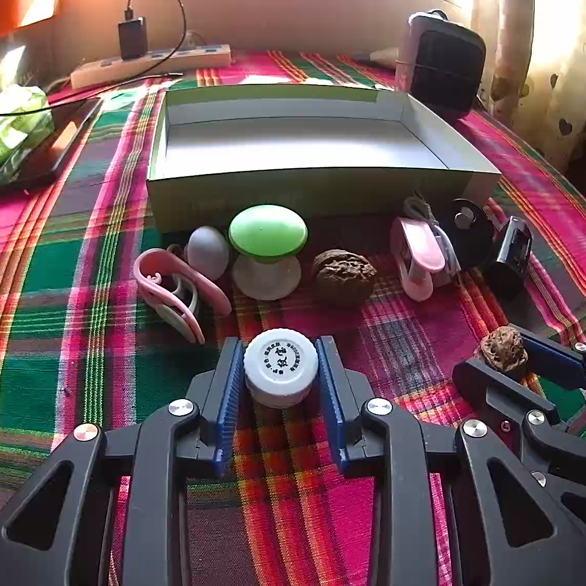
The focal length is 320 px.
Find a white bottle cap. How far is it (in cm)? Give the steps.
Position in the image: (279, 360)
Edges: (281, 328), (281, 408)
Span in pixels = 408 - 328 = 80 px
Actual span ≈ 2.9 cm
Distance = focal length × actual span / span in pixels = 320 × 2.9 / 80 = 11.6 cm
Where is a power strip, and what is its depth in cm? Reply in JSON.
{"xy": [96, 73], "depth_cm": 36.2}
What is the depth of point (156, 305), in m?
0.131
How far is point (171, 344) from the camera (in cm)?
13.0
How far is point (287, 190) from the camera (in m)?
0.165
